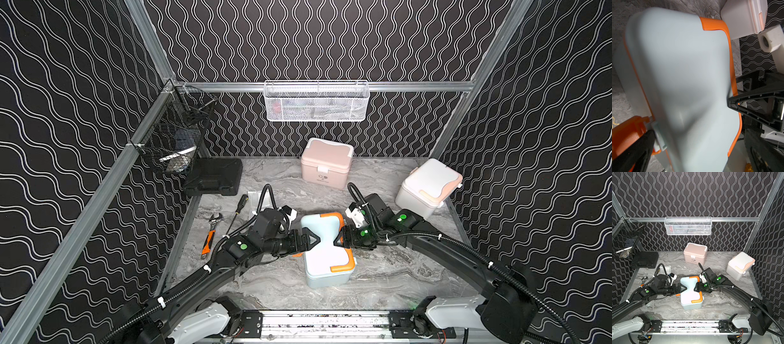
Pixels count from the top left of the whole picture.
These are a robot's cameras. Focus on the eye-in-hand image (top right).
The straight-line distance between the gripper tips and the flipped-out orange latch located at (624, 136) is 6.7 centimeters.
